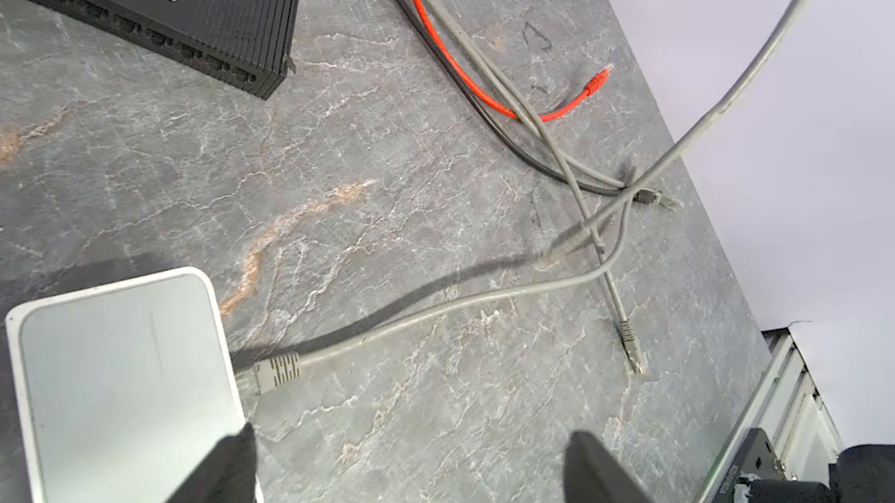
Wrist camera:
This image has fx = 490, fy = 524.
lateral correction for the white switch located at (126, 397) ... left
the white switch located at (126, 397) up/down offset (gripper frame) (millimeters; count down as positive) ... 58
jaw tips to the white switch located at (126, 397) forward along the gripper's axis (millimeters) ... 68
